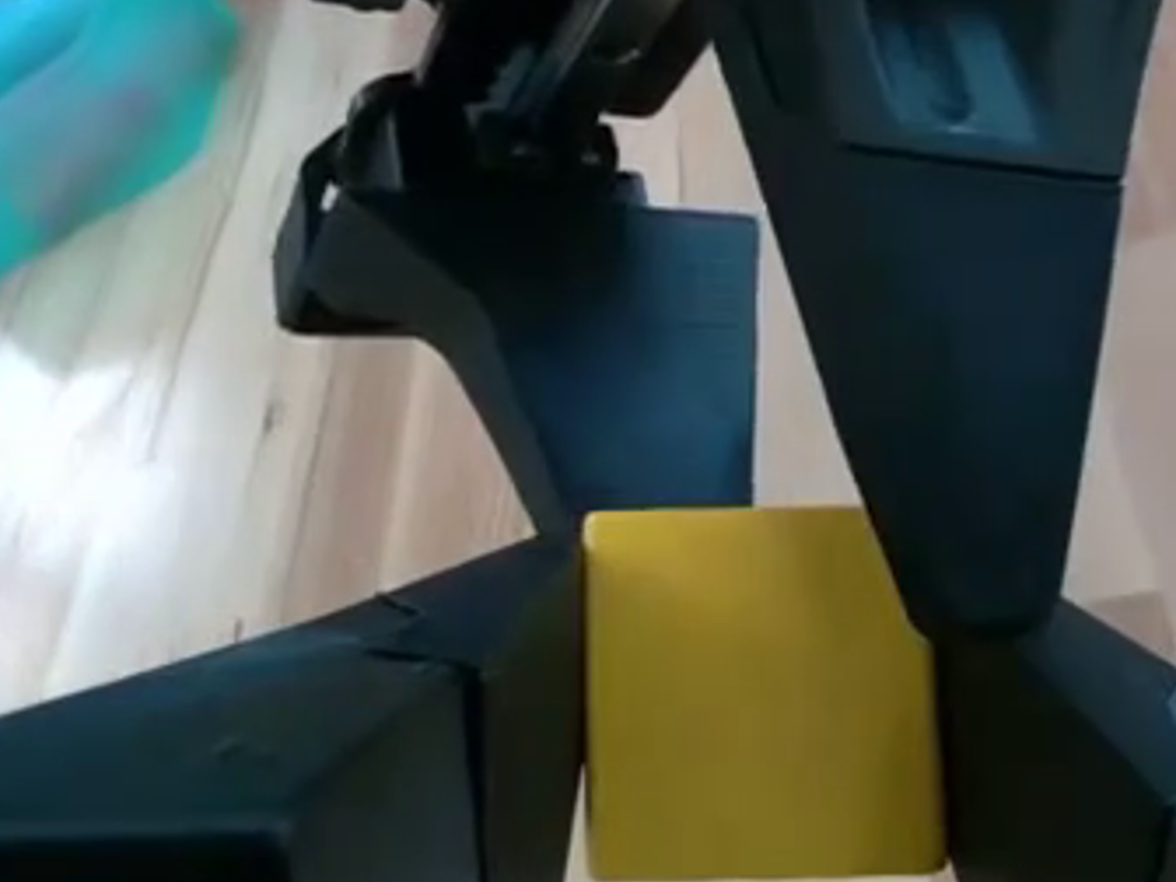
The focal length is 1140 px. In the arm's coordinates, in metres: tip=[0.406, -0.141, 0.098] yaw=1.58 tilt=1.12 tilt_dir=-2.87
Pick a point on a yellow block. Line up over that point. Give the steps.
Yellow block: pixel (757, 698)
Spot straight below the gripper: (742, 594)
Error right in the image ≈ 0.003 m
Error up in the image ≈ -0.014 m
Image right, in the arm's axes = (cos(yaw), sin(yaw)) = (cos(1.58), sin(1.58)) = (-0.009, 1.000)
Image up, in the arm's axes = (-sin(yaw), cos(yaw)) = (-1.000, -0.009)
Move = error right · image right + error up · image up = 0.003 · (-0.009, 1.000) + (-0.014) · (-1.000, -0.009) = (0.014, 0.003) m
Target = tip + move = (0.406, -0.141) + (0.014, 0.003) = (0.420, -0.138) m
Length of the move = √(0.014² + 0.003²) = 0.014 m
Lined up before the move (within 0.02 m)? 0.014 < 0.02, so yes
